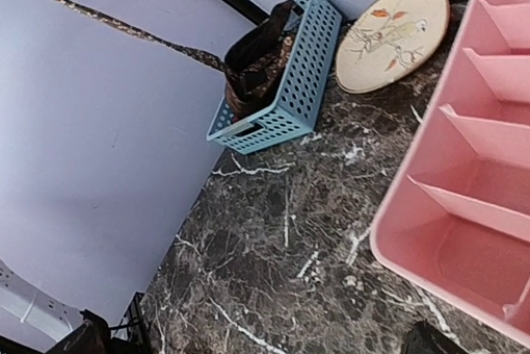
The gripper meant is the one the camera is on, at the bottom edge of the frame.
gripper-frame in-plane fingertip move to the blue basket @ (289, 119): Right by 2.0 inches, down by 2.7 inches
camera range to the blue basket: 19.9 inches
